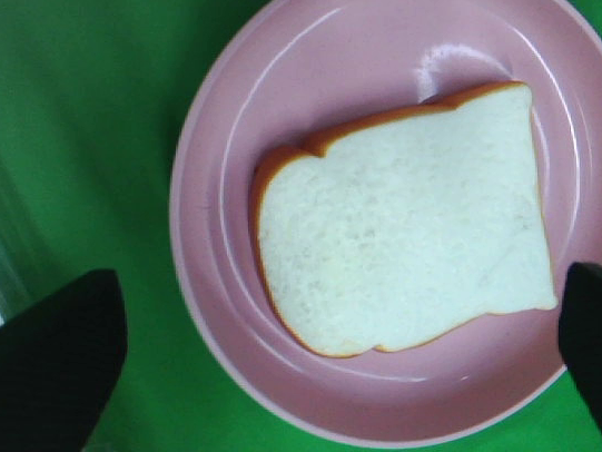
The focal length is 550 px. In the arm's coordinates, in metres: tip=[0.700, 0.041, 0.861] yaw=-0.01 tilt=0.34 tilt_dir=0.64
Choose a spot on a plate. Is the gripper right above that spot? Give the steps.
Plate: at (395, 28)
Where the gripper would land: (269, 200)
Offset right in the image ≈ 0.055 m
Offset up in the image ≈ 0.069 m
Image right, in the arm's axes = (cos(yaw), sin(yaw)) = (cos(-0.01), sin(-0.01)) = (1.000, -0.010)
Image up, in the arm's axes = (-sin(yaw), cos(yaw)) = (0.010, 1.000)
Move = offset right · image right + offset up · image up = 0.055 · (1.000, -0.010) + 0.069 · (0.010, 1.000) = (0.056, 0.068) m
Goal = tip + move = (0.700, 0.041) + (0.056, 0.068) = (0.756, 0.109) m
Length of the move = √(0.056² + 0.068²) = 0.088 m
Lined up (within 0.02 m)? 0.088 ≥ 0.02, so no
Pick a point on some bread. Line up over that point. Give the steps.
Bread: at (397, 229)
Where the gripper would land: (269, 200)
Offset right in the image ≈ 0.052 m
Offset up in the image ≈ -0.013 m
Image right, in the arm's axes = (cos(yaw), sin(yaw)) = (cos(-0.01), sin(-0.01)) = (1.000, -0.010)
Image up, in the arm's axes = (-sin(yaw), cos(yaw)) = (0.010, 1.000)
Move = offset right · image right + offset up · image up = 0.052 · (1.000, -0.010) + (-0.013) · (0.010, 1.000) = (0.052, -0.014) m
Goal = tip + move = (0.700, 0.041) + (0.052, -0.014) = (0.752, 0.027) m
Length of the move = √(0.052² + (-0.014)²) = 0.054 m
Lined up before moving (within 0.02 m)? 0.054 ≥ 0.02, so no
